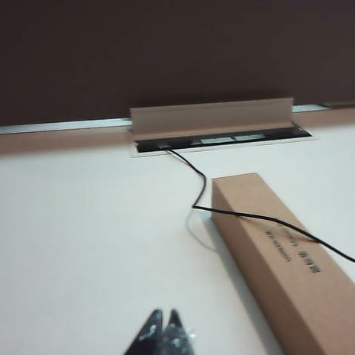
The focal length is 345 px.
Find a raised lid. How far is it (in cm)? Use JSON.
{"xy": [212, 122], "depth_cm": 78.0}
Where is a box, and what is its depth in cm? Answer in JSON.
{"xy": [292, 275], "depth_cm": 31.9}
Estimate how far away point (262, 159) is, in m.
0.659
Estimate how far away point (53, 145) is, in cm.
69.3
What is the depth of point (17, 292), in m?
0.377
